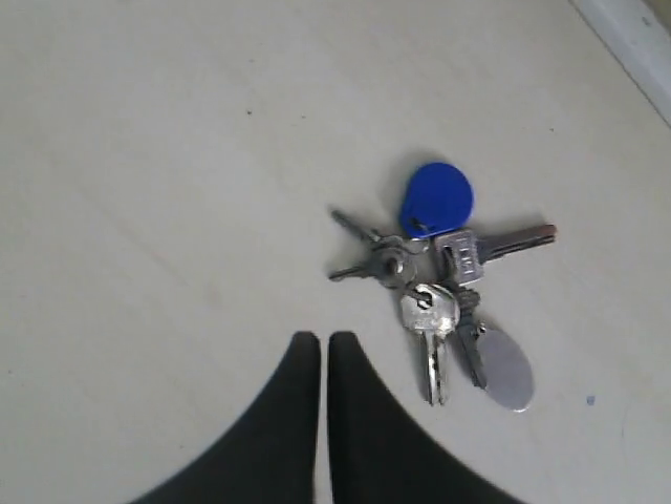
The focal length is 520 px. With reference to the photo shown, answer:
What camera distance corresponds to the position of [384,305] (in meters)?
0.23

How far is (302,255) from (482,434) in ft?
0.37

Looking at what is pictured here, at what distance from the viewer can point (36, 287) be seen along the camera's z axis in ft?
0.67

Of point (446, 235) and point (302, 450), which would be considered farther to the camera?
point (446, 235)

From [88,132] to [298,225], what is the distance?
9.2cm

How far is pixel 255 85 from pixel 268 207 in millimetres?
53

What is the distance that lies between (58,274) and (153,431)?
0.237 ft

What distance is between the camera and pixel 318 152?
0.743 feet

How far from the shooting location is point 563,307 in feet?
0.80

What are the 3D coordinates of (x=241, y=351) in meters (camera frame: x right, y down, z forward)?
(-0.038, 0.051, 0.215)

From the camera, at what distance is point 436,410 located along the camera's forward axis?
229mm

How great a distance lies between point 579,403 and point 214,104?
212 millimetres

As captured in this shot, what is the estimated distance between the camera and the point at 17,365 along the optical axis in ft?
0.66

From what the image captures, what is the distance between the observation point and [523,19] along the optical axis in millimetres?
246

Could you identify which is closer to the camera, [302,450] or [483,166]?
[302,450]

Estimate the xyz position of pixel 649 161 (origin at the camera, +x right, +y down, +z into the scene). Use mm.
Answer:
(154, -33, 254)

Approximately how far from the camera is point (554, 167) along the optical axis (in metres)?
0.25

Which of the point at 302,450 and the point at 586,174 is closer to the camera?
the point at 302,450

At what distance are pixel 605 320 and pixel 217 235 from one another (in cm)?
18.4

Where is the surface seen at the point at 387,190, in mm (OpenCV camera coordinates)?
(24, -17, 231)

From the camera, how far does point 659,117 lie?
256mm
